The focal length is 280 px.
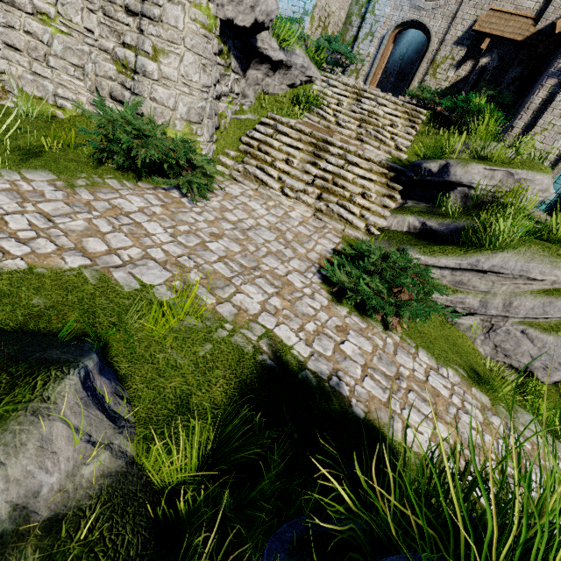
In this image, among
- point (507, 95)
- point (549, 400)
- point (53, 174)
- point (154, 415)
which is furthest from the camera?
point (507, 95)

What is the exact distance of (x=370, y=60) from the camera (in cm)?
1370

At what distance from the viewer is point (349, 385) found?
3.58 metres

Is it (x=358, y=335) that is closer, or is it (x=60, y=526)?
(x=60, y=526)

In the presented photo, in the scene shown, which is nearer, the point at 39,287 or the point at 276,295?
the point at 39,287

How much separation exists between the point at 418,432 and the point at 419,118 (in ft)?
37.2

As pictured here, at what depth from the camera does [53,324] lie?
270cm

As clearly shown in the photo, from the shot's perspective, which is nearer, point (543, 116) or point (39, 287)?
point (39, 287)

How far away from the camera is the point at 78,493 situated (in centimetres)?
155

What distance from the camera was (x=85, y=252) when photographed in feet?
11.7

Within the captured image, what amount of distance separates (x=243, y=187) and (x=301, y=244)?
2514 millimetres

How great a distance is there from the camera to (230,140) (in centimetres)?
834

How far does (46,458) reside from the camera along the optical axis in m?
1.41

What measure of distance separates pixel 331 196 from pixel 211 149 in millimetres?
3334

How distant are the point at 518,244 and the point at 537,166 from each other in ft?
8.81

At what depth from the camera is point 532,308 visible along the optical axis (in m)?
5.23

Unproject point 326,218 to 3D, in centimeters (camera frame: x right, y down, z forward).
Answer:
(115, -155, 702)

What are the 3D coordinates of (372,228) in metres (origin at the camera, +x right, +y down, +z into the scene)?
(2.31, -1.32, 7.08)

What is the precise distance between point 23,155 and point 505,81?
16.3 meters

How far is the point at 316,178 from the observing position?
790 centimetres

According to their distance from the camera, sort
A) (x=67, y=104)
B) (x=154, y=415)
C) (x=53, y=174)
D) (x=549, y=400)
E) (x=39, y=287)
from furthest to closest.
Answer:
(x=67, y=104) → (x=549, y=400) → (x=53, y=174) → (x=39, y=287) → (x=154, y=415)

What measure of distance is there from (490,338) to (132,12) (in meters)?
10.2

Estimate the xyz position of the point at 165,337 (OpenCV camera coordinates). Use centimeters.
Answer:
(-126, 62, 306)
